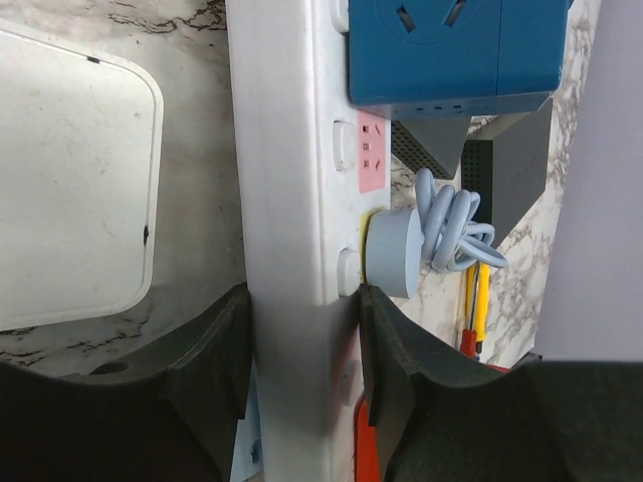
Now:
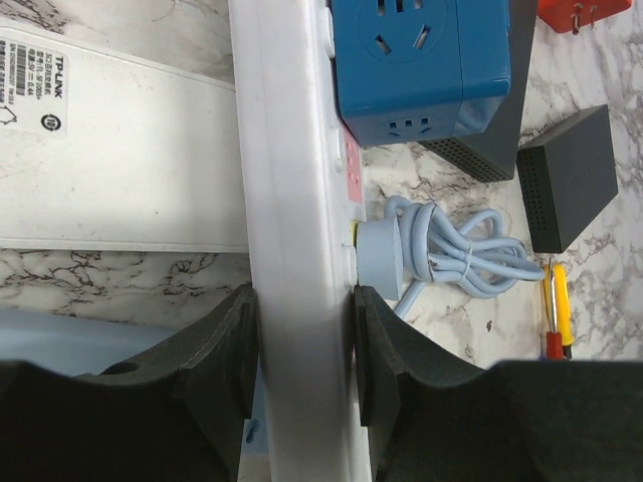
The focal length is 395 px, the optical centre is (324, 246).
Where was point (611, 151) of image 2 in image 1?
[547, 146]
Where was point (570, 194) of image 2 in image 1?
[507, 194]
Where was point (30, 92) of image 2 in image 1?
out of view
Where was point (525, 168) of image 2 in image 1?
[470, 161]
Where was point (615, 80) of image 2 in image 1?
hidden
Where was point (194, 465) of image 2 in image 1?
on the gripper
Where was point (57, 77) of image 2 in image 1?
out of view
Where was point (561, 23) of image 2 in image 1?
out of view
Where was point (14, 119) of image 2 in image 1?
out of view
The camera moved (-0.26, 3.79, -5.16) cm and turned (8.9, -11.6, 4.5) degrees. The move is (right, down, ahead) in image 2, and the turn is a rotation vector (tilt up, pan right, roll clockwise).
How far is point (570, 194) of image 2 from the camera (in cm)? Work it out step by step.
Same point in image 1: (507, 194)
Lens distortion: small
With the camera's turn undone = (507, 194) rotated by (-8.9, 11.6, -4.5) degrees = (610, 234)
Disparity in x = 610 - 570 = 40 px
Pixels from centre = 610 - 324 = 286 px
Depth = (focal length * move right - pixels from centre * move ahead) / disparity = (395 * (-0.26) - 286 * (-5.16)) / 40 = (-102.7 - (-1475.76)) / 40 = 1373.06 / 40 = 34.3 cm
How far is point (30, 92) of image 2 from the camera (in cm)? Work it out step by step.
Same point in image 1: out of view, so can't triangulate
Depth ≈ 12.1 cm
